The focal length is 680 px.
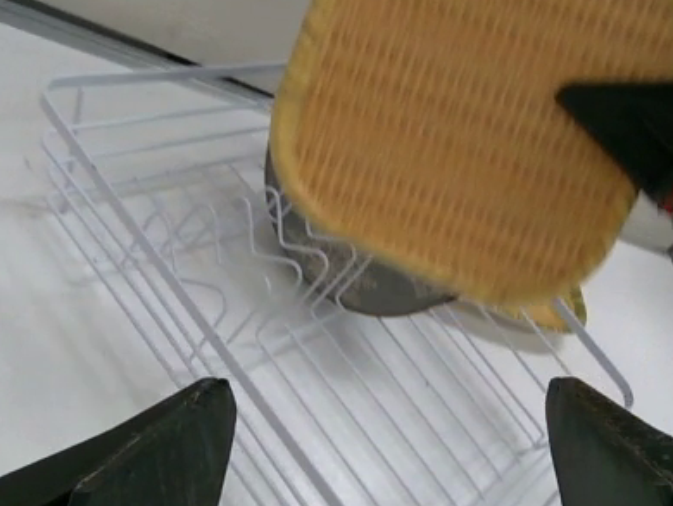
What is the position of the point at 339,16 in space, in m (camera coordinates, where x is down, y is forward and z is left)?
(-0.121, 0.361, -0.002)

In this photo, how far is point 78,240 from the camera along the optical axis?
51.4 centimetres

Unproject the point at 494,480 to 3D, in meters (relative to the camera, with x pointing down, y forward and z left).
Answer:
(0.196, 0.557, -0.136)

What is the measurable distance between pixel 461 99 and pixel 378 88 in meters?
0.04

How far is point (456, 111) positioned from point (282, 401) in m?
0.26

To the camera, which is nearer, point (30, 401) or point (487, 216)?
point (487, 216)

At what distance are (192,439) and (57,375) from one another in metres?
0.35

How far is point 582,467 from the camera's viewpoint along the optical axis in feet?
0.38

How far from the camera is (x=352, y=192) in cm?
36.8

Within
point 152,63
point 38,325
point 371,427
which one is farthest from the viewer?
point 152,63

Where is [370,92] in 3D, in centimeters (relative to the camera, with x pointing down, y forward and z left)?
(-8.3, 36.2, -1.8)

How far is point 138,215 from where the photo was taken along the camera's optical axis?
0.56 meters

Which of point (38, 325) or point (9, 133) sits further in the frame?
point (9, 133)

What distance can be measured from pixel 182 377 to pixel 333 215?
0.617 ft

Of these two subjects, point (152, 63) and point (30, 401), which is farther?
point (152, 63)

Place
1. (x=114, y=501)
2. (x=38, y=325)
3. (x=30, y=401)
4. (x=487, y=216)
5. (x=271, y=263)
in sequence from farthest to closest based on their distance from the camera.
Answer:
(x=271, y=263), (x=38, y=325), (x=30, y=401), (x=487, y=216), (x=114, y=501)

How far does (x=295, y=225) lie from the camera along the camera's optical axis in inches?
23.35

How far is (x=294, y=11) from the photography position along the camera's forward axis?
0.68 meters

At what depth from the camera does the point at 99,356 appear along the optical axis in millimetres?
464

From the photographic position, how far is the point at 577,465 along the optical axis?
119mm

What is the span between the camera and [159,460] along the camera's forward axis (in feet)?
0.36

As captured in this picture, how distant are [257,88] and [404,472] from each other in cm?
42.6

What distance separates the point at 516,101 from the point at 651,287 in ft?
2.22
